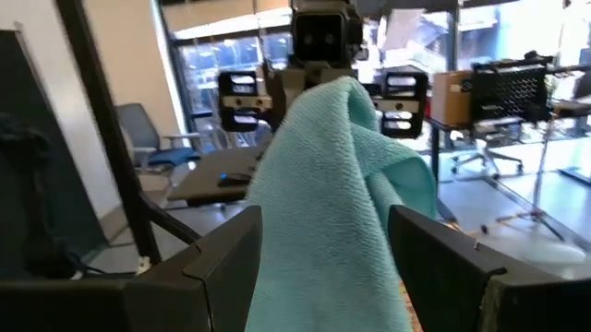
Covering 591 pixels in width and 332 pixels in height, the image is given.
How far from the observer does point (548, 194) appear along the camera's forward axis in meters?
2.649

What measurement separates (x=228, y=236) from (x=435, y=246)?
0.053 meters

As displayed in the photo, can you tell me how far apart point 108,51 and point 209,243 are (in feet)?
12.403

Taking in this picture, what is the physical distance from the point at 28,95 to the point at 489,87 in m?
3.168

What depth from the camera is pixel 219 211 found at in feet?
10.000

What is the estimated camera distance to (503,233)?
218.0 centimetres

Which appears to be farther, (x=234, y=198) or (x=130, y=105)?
(x=130, y=105)

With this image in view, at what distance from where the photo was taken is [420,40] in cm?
332.7

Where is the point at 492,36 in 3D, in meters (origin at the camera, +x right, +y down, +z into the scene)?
(2.119, -1.440, 3.284)

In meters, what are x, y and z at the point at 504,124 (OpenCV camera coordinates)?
(1.446, -0.299, 2.111)

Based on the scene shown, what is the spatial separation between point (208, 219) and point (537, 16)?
4071 millimetres

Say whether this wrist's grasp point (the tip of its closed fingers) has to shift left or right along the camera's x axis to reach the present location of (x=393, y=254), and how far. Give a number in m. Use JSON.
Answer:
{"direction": "right", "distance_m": 0.020}

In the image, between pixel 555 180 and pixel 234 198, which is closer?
pixel 234 198

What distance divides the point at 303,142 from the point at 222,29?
12.061ft

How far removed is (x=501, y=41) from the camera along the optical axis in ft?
10.780

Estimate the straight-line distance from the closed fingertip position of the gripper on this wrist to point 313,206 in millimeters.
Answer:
29

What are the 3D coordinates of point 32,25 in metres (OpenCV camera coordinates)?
(-2.046, -1.072, 2.257)

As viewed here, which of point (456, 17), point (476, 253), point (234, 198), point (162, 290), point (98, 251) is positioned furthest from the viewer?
point (456, 17)

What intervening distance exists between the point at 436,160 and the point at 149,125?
2938 millimetres

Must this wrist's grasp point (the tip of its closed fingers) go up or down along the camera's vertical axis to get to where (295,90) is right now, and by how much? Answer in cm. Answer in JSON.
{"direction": "up", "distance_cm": 7.9}

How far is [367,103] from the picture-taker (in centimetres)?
18.2

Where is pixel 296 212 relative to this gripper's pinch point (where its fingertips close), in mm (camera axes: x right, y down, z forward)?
(-13, 3, 32)

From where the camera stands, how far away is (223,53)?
11.365 feet

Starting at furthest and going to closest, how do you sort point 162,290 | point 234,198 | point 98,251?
1. point 98,251
2. point 234,198
3. point 162,290

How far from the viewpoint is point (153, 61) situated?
3285 millimetres

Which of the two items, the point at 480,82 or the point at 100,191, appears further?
the point at 100,191

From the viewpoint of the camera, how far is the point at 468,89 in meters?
2.099
